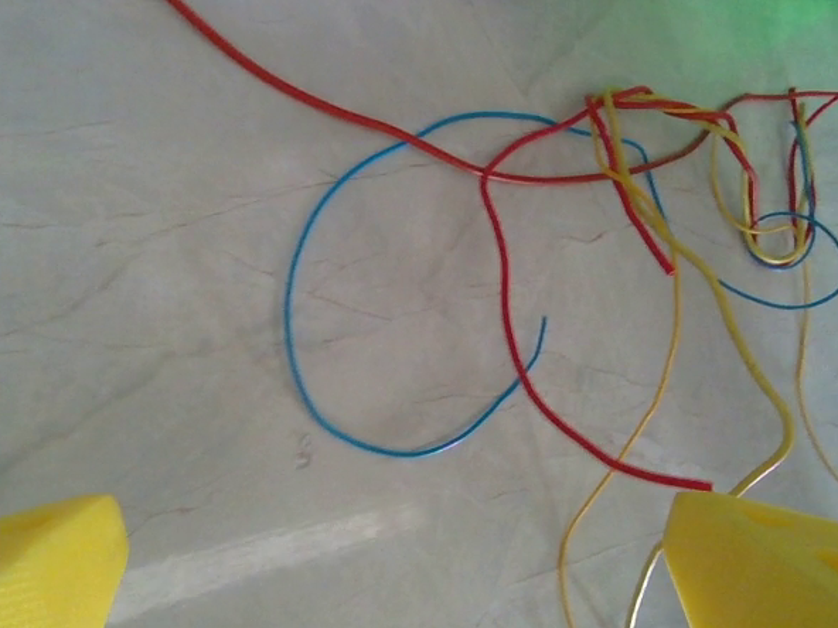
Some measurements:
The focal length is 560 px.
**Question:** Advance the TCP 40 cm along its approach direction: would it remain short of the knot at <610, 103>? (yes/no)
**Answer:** No.

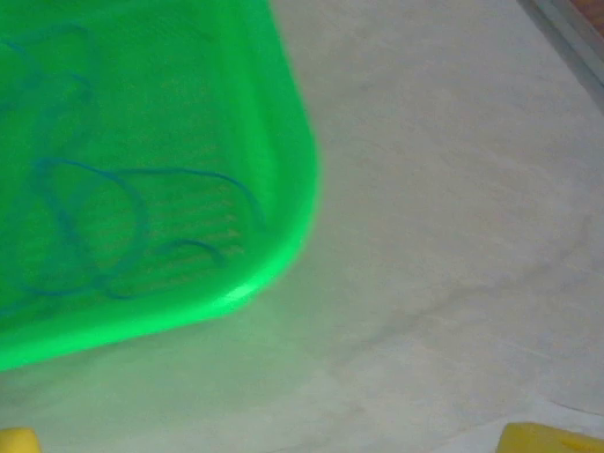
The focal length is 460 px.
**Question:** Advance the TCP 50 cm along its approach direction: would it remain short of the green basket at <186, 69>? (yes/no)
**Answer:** No.

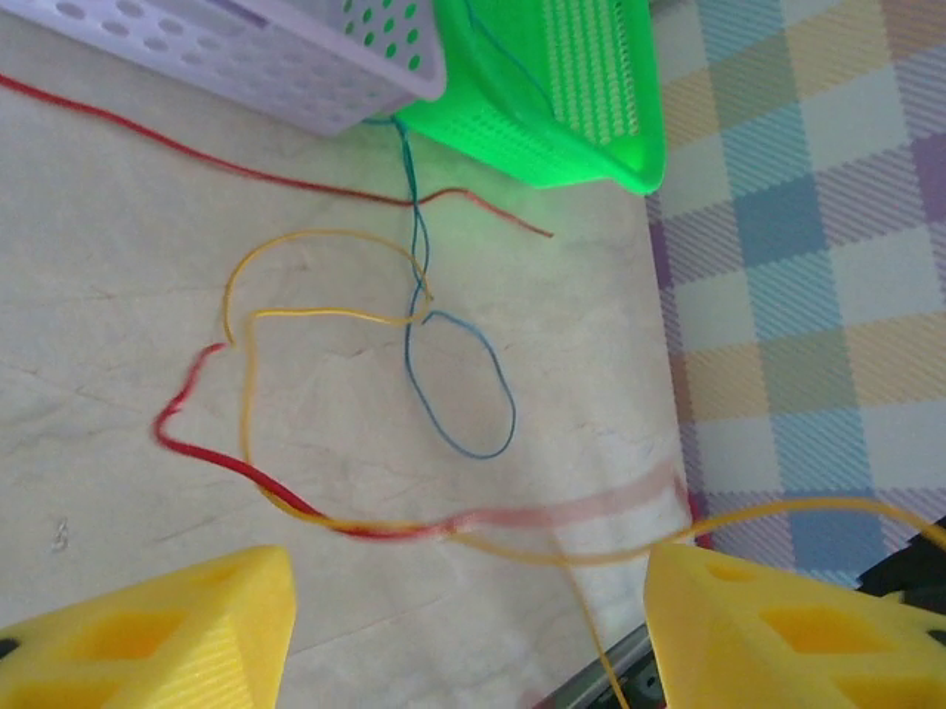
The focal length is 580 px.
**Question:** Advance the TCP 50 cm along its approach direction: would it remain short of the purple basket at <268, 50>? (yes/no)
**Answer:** No.

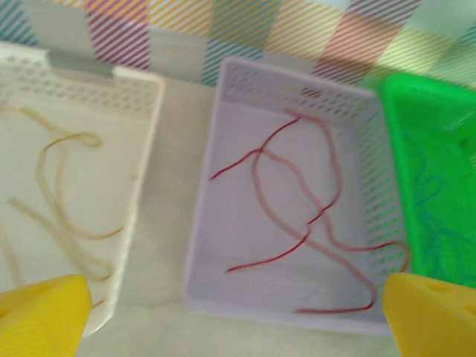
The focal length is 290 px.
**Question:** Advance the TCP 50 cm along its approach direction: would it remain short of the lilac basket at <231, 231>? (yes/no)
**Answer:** No.

